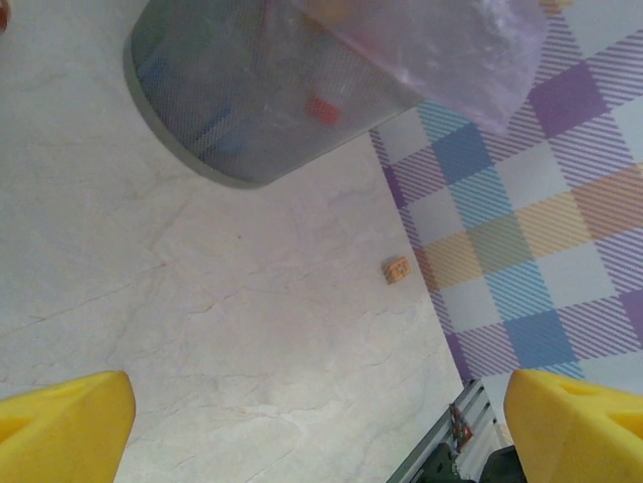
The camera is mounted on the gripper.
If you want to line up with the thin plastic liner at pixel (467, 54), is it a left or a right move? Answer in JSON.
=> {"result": "right"}
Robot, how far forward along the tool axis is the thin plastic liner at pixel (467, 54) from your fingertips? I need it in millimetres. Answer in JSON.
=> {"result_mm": 197}
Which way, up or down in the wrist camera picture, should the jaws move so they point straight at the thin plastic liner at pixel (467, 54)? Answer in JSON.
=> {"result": "up"}
